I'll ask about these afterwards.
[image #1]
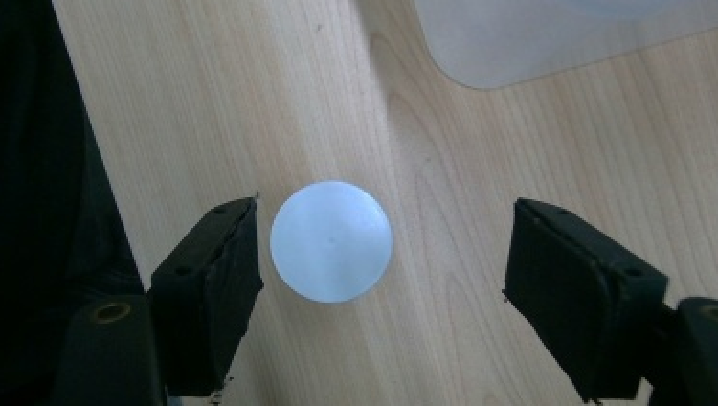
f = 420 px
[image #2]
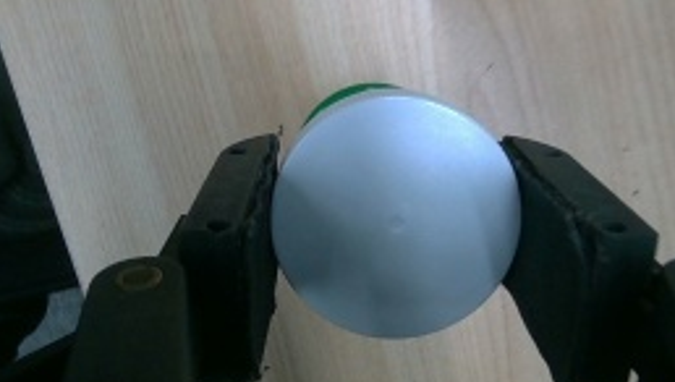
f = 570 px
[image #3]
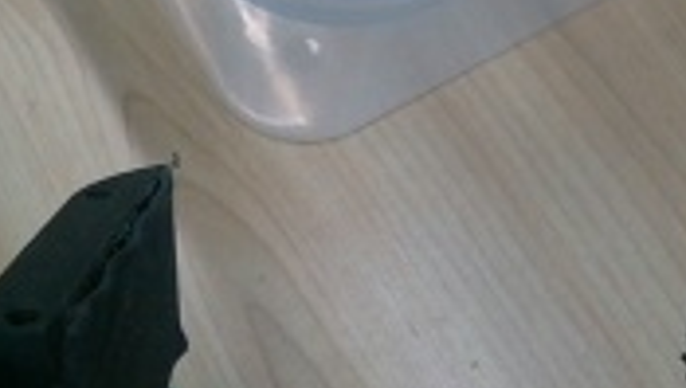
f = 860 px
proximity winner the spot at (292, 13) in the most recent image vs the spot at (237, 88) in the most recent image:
spot at (292, 13) in the most recent image
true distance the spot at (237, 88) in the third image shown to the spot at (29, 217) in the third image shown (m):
0.07
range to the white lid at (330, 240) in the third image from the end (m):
0.14
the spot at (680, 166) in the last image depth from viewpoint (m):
0.25
